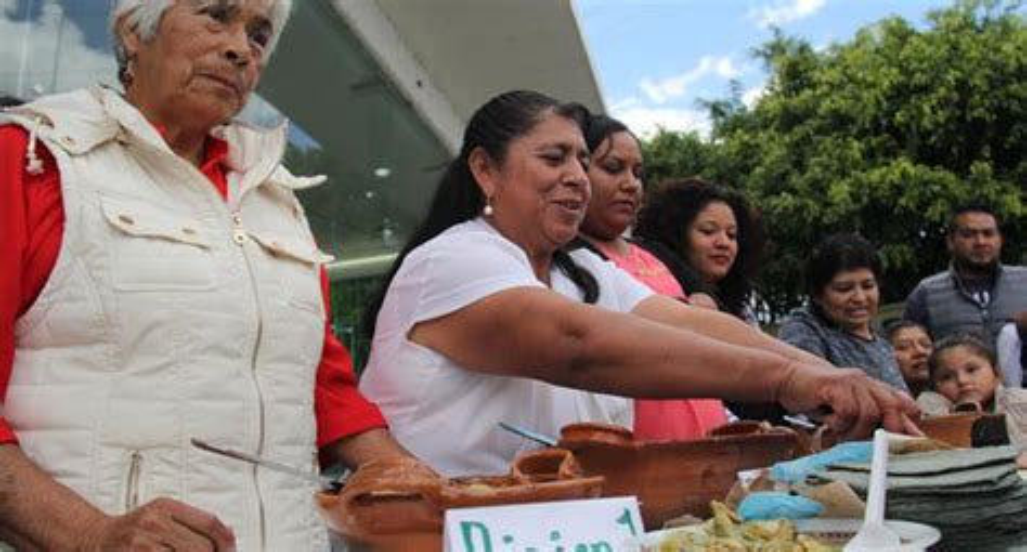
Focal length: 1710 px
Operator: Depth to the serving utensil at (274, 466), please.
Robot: 192 cm.
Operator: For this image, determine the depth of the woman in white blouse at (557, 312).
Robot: 214 cm.
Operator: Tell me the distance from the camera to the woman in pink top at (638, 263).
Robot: 334 cm.
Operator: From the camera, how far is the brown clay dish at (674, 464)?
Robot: 204 cm.
